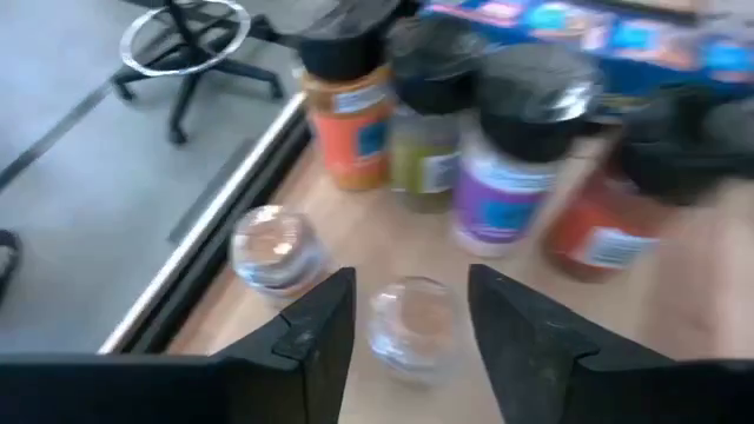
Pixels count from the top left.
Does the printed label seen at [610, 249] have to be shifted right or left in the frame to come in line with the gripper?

left

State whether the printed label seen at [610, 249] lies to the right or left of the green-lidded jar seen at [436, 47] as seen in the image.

right

